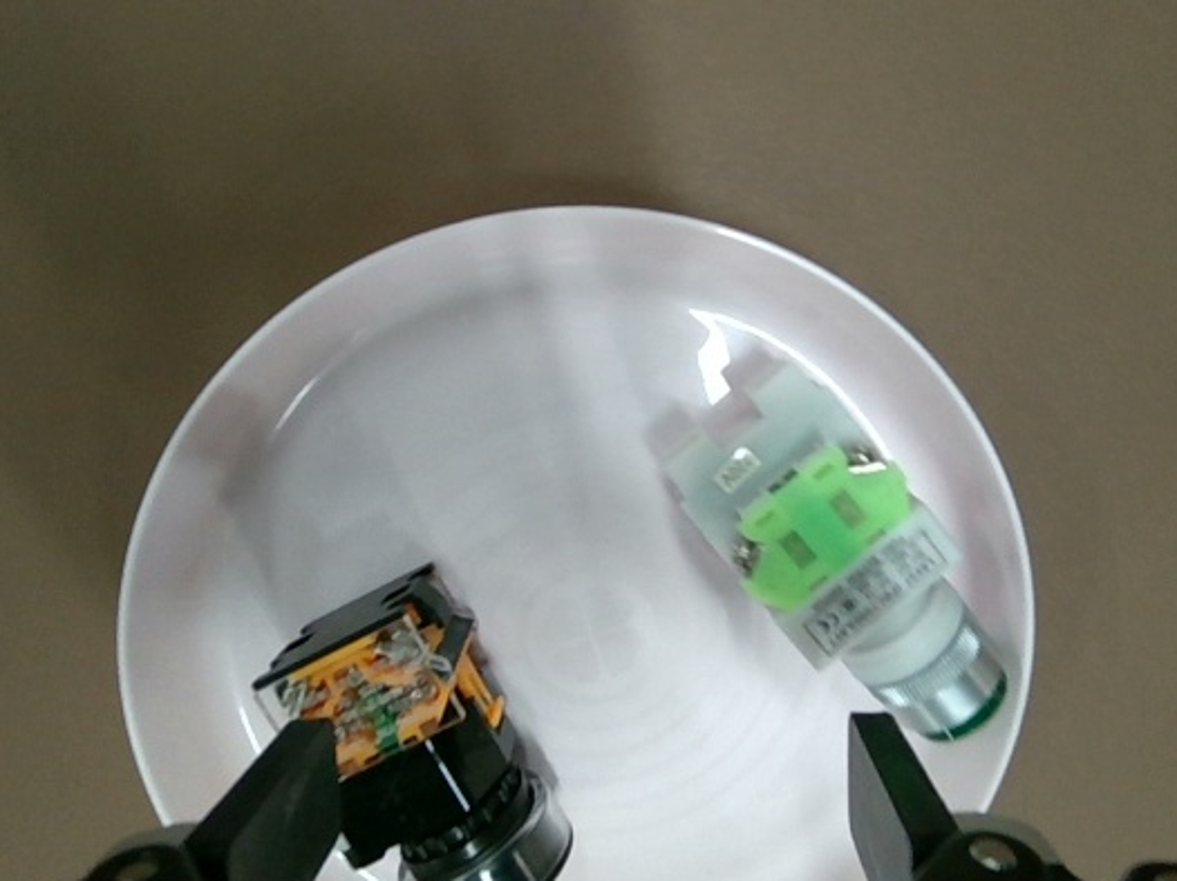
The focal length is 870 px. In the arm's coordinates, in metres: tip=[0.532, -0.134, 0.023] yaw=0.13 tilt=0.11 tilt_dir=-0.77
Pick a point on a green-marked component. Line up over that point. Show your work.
Green-marked component: pixel (831, 510)
Going straight down, the gripper lands at: (590, 655)
Offset right in the picture ≈ 0.045 m
Offset up in the picture ≈ 0.041 m
Picture right, in the arm's axes = (cos(yaw), sin(yaw)) = (cos(0.13), sin(0.13)) = (0.992, 0.130)
Picture up, in the arm's axes = (-sin(yaw), cos(yaw)) = (-0.130, 0.992)
Move = offset right × picture right + offset up × picture up = 0.045 × (0.992, 0.130) + 0.041 × (-0.130, 0.992) = (0.039, 0.047) m
New position = tip + move = (0.532, -0.134) + (0.039, 0.047) = (0.571, -0.087) m
Distance to move = √(0.039² + 0.047²) = 0.061 m
Lined up already (within 0.02 m)? 0.061 ≥ 0.02, so no
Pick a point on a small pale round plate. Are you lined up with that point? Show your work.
Small pale round plate: pixel (453, 405)
Going straight down, the gripper lands at: (590, 655)
Offset right in the picture ≈ -0.027 m
Offset up in the picture ≈ 0.057 m
Picture right, in the arm's axes = (cos(yaw), sin(yaw)) = (cos(0.13), sin(0.13)) = (0.992, 0.130)
Picture up, in the arm's axes = (-sin(yaw), cos(yaw)) = (-0.130, 0.992)
Move = offset right × picture right + offset up × picture up = -0.027 × (0.992, 0.130) + 0.057 × (-0.130, 0.992) = (-0.034, 0.053) m
New position = tip + move = (0.532, -0.134) + (-0.034, 0.053) = (0.498, -0.081) m
Distance to move = √((-0.034)² + 0.053²) = 0.063 m
Lined up (within 0.02 m)? 0.063 ≥ 0.02, so no
